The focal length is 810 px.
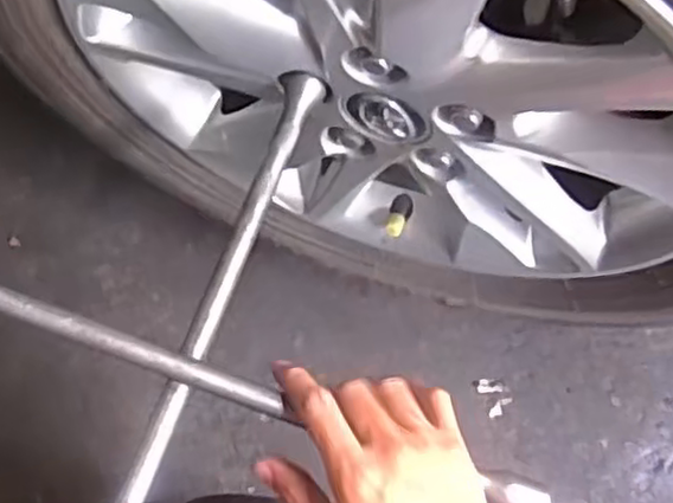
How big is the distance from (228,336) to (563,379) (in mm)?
361

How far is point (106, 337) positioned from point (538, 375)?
53.4 cm

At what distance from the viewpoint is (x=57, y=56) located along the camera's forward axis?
1.928 ft

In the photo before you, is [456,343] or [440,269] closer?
[440,269]

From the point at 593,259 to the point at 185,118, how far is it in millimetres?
343

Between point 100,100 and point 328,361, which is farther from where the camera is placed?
point 328,361

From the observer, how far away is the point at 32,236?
95.0cm

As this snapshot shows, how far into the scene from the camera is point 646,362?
862mm

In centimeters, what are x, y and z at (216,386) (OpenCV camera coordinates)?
(-6.8, 7.7, 45.9)

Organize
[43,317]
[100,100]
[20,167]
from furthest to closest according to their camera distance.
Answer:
[20,167] → [100,100] → [43,317]

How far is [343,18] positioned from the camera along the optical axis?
454 mm

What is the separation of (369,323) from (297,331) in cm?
8.0

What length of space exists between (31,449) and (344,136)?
520 millimetres

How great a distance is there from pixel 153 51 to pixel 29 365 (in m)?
0.464

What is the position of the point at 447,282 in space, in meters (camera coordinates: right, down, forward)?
(0.101, 0.029, 0.740)

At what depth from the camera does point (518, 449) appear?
83.6 cm

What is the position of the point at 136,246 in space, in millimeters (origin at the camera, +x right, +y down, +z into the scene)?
(-227, -4, 932)

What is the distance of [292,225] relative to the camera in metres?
0.749

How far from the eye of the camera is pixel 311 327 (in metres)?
0.900

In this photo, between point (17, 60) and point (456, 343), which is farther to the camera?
point (456, 343)

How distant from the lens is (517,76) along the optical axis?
47.2 cm

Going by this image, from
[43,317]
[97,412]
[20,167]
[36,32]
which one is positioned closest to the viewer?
[43,317]

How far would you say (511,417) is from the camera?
845 millimetres
